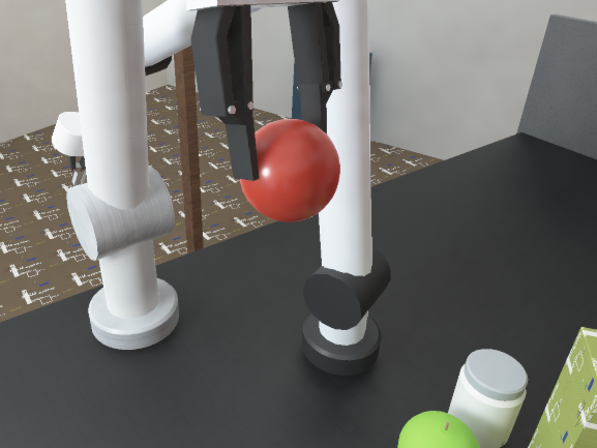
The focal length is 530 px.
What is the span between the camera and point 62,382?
0.647m

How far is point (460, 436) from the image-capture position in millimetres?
540

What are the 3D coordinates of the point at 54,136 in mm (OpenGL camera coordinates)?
(-378, 136, -792)

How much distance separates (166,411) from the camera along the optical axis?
0.623 meters

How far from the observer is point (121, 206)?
601 millimetres

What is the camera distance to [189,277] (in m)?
0.833

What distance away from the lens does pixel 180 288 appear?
31.91 inches

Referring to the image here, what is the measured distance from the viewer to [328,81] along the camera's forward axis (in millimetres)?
357

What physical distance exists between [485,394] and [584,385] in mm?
121

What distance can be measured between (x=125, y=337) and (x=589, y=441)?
20.22 inches

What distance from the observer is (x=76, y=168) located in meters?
0.858

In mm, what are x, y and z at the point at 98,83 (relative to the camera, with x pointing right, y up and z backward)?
(-196, 138, -504)

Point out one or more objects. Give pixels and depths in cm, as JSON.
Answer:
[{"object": "jar", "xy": [489, 396], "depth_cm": 57.0}]

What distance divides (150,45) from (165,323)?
0.367 m
